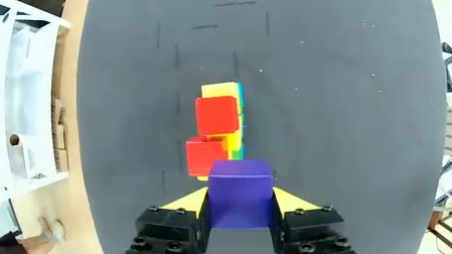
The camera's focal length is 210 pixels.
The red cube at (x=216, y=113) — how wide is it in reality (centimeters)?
Best guess: 3.3 centimeters.

